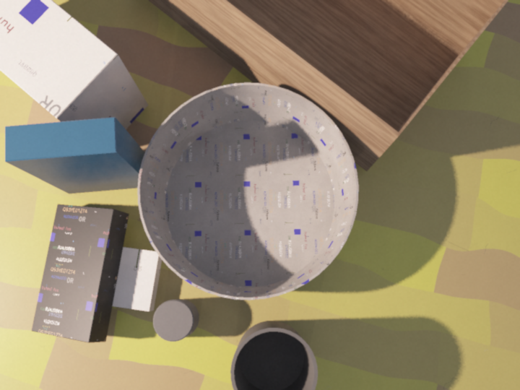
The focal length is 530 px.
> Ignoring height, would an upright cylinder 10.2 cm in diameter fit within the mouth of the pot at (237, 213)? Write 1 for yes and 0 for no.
1
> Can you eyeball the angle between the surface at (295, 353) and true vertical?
90°
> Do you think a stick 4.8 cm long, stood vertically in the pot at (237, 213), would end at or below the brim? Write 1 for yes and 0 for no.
1
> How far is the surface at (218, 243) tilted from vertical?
90°
